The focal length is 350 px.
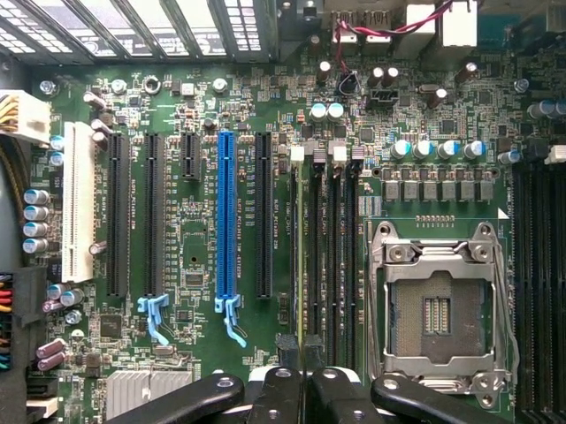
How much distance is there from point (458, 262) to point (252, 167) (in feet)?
0.411

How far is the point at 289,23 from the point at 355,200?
10.2cm

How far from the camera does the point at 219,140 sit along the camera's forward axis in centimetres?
19.1

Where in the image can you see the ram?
[301,265]

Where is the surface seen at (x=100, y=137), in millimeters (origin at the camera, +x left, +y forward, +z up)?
(100, 190, 43)

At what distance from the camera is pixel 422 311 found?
19.2 centimetres

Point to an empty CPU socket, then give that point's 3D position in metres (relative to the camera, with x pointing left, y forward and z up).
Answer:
(438,309), at (-0.087, 0.193, -0.052)

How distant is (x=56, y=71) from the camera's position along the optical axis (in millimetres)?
202

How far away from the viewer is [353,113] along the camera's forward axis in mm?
199

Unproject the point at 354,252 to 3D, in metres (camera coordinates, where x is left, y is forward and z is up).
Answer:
(-0.040, 0.195, -0.020)

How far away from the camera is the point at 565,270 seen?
192 mm

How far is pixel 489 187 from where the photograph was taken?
19.1cm

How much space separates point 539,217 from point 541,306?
5.0cm

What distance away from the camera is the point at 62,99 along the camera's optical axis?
0.201 metres

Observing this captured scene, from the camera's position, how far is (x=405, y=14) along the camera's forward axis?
0.173 metres

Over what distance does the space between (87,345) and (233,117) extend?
156mm
